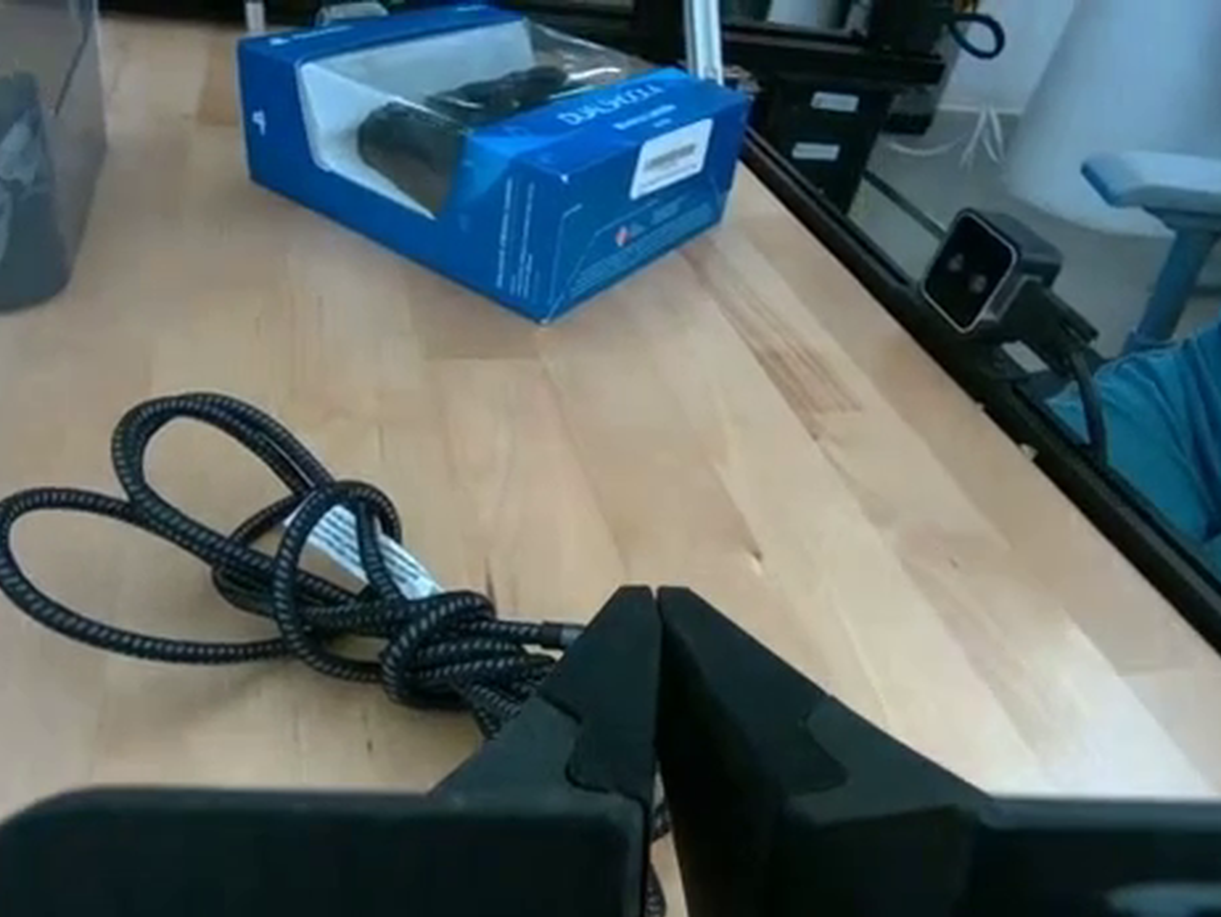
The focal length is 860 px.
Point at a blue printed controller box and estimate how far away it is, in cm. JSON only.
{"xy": [524, 157], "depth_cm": 33.3}
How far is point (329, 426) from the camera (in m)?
0.296
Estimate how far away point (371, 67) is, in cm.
40.2
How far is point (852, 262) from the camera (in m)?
0.465
